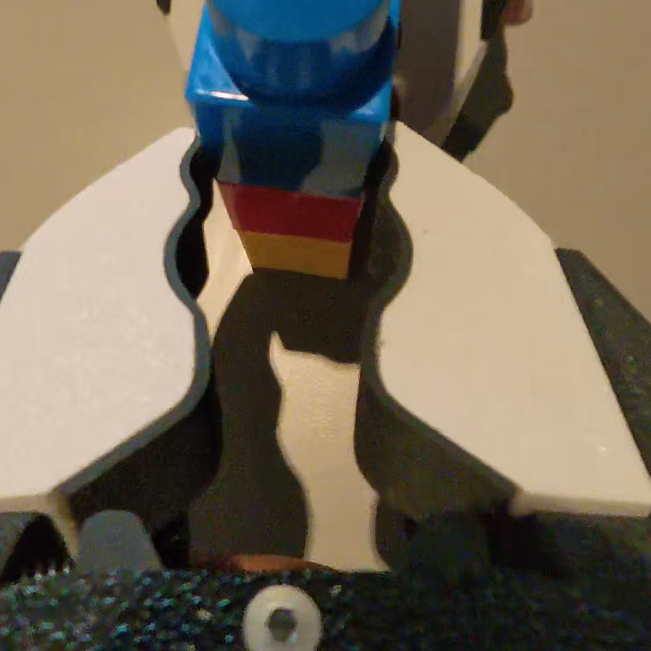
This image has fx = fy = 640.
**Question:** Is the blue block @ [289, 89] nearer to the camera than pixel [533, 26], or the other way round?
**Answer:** The blue block @ [289, 89].

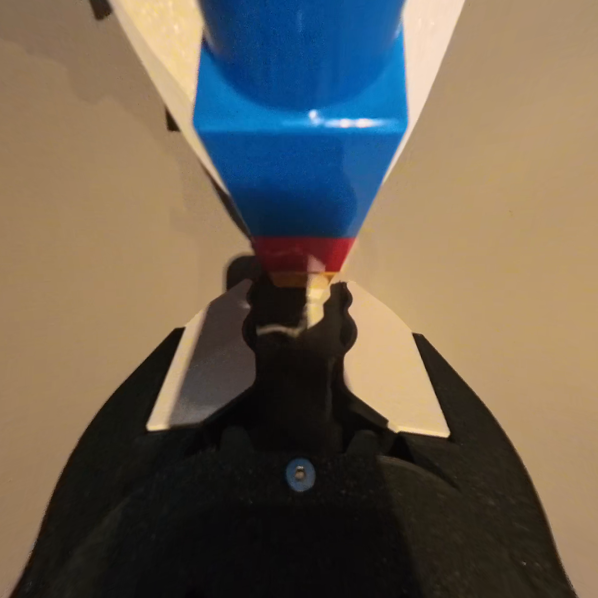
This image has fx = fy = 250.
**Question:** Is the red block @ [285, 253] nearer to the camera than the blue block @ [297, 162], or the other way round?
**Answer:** The blue block.

